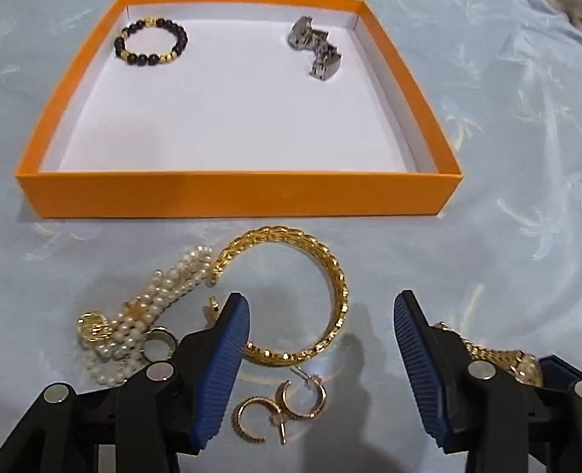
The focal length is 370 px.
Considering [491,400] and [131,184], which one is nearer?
[491,400]

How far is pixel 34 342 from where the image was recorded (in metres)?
0.123

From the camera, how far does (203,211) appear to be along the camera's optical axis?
0.161 meters

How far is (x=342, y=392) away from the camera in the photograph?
0.134 meters

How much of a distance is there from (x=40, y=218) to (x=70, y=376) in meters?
0.080

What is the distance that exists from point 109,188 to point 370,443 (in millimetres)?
144

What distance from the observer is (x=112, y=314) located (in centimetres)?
13.7

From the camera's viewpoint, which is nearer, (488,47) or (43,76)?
(43,76)

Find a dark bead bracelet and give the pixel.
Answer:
(150, 41)

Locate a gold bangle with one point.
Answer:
[320, 294]

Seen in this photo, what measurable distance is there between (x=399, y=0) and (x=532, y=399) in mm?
380

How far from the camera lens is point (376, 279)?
0.162m

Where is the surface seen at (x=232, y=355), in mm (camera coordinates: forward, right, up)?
(101, -17, -34)

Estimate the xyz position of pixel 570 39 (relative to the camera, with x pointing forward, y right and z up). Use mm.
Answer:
(405, 447, 309)

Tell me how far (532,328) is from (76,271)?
218 mm

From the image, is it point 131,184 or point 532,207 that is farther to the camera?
point 532,207

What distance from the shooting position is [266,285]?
154mm

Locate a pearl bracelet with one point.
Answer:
[140,324]

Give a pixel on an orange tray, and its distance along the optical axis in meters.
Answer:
(236, 185), 0.148 meters

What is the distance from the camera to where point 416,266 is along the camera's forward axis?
16.8 centimetres

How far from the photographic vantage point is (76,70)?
0.581 ft
